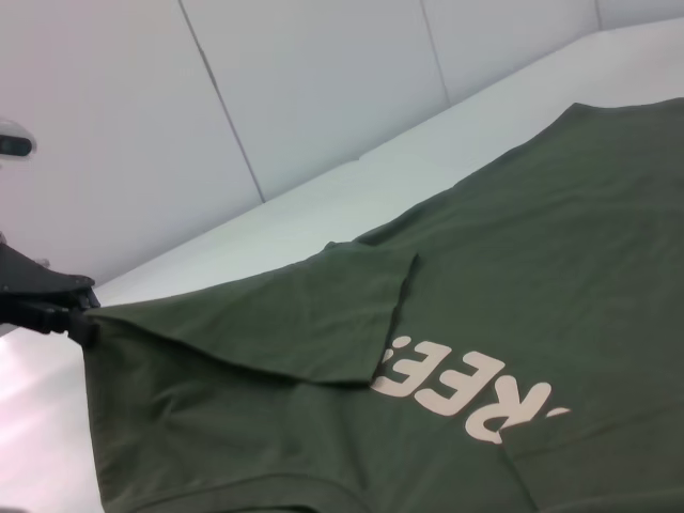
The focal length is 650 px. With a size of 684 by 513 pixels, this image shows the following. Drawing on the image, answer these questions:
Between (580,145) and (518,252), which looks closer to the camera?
(518,252)

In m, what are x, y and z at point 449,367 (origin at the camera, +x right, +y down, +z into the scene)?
(0.063, 0.069, 0.408)

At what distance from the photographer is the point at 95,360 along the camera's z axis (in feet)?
1.554

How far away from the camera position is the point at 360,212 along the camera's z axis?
30.62 inches

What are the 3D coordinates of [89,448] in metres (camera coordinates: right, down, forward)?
(-0.194, 0.142, 0.488)

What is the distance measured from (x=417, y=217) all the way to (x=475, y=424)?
0.344 metres

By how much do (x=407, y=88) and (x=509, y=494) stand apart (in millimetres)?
865

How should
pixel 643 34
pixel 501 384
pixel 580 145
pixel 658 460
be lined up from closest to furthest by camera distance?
1. pixel 658 460
2. pixel 501 384
3. pixel 580 145
4. pixel 643 34

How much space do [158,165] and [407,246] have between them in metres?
0.437

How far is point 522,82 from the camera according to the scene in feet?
3.594

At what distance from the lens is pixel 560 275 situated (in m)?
0.461

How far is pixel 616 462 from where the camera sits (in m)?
0.299

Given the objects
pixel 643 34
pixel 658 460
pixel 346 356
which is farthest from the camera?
pixel 643 34

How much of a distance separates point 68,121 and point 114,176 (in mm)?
88

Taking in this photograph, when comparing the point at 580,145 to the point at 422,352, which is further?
the point at 580,145

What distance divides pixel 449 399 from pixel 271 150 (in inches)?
26.10

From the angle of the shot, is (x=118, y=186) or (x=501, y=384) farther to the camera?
(x=118, y=186)

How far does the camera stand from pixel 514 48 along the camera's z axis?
3.868 ft

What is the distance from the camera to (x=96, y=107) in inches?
32.74

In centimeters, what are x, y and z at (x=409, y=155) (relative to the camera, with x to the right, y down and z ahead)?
(8.8, -14.8, 93.2)

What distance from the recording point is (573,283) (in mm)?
446

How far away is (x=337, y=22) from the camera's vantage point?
0.982 metres

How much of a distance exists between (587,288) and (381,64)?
0.696 meters
